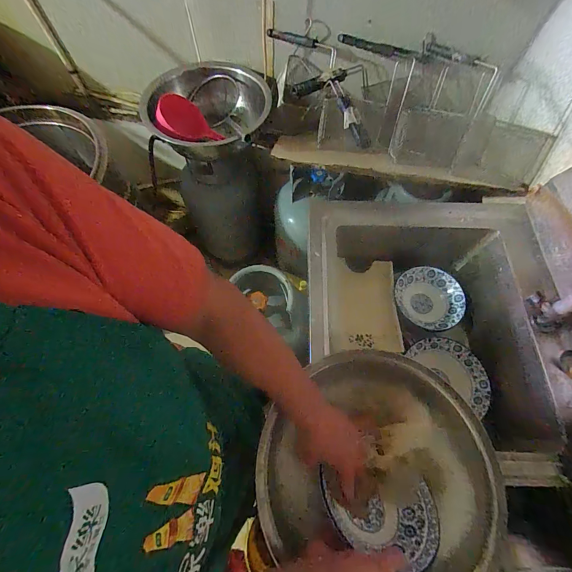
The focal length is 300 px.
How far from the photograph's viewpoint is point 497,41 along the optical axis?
89.3 cm

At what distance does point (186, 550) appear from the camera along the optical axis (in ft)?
0.969

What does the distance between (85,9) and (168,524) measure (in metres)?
1.375

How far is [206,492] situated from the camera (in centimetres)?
32.5

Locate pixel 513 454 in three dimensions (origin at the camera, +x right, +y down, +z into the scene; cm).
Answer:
(42.7, 31.7, 56.2)

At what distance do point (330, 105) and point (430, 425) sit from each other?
0.870 metres

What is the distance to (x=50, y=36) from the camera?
1.042 metres

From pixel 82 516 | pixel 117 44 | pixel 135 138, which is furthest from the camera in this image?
pixel 135 138

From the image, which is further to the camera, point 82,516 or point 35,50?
point 35,50

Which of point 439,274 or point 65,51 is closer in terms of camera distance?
point 439,274

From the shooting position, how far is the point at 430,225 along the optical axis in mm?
779

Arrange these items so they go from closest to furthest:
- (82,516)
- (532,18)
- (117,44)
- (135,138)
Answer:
(82,516) → (532,18) → (117,44) → (135,138)

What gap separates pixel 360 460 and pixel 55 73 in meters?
1.638

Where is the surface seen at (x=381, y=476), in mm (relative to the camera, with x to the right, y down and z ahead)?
(159, 315, 495)

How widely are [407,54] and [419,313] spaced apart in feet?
2.452

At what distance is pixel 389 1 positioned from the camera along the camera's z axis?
2.800 feet

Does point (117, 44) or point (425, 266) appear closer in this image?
point (425, 266)

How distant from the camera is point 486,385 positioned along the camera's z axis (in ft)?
2.511

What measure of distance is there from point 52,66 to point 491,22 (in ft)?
4.902

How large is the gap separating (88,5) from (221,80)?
1.428 feet

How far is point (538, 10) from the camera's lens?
800 mm

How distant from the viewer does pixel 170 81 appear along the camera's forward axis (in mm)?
1008

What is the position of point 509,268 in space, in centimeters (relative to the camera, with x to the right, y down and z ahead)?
(56.2, -4.4, 75.3)
